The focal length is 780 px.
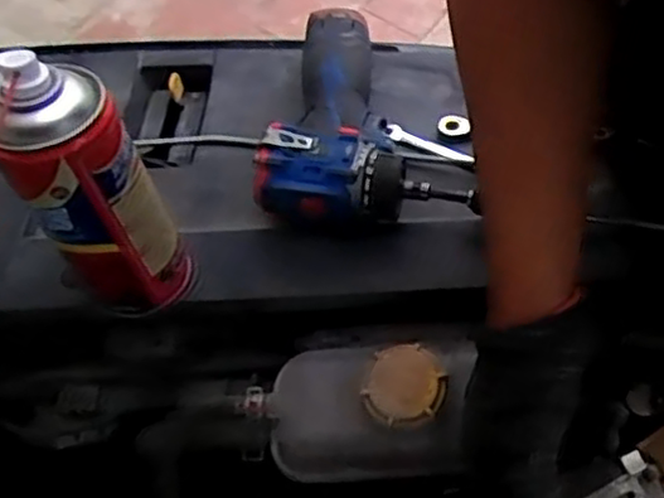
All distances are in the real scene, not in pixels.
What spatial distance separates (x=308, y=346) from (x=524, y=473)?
0.719ft

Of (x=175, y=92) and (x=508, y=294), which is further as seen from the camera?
(x=175, y=92)

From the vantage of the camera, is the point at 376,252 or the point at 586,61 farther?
the point at 376,252

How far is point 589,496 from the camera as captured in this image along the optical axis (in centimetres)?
39.8

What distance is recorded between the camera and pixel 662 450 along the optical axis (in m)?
0.59

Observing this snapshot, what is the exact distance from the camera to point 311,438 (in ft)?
1.66

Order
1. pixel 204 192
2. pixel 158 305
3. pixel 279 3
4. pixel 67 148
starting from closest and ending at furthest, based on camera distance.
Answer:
1. pixel 67 148
2. pixel 158 305
3. pixel 204 192
4. pixel 279 3

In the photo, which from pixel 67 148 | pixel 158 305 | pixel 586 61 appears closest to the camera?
pixel 586 61

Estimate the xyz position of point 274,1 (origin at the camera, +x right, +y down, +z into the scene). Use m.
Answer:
(-0.102, -0.477, 1.560)

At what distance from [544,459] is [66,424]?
1.290ft

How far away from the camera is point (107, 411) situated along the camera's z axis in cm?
61.7

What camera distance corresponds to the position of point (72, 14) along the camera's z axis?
1731mm

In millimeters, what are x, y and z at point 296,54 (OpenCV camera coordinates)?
(-26, -167, 689)

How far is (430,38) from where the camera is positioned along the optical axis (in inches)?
62.63

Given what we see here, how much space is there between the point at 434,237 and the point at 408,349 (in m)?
0.10

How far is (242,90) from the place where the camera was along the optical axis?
673 mm

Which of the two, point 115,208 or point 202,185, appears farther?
point 202,185

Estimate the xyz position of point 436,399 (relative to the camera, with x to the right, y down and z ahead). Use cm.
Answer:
(6.5, 9.2, 47.7)

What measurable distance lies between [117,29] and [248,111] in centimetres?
84.2

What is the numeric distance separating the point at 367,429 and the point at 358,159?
177 mm

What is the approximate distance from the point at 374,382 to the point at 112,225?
17.6cm

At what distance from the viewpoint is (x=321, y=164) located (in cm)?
53.2

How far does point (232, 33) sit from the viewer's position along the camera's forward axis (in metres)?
1.49
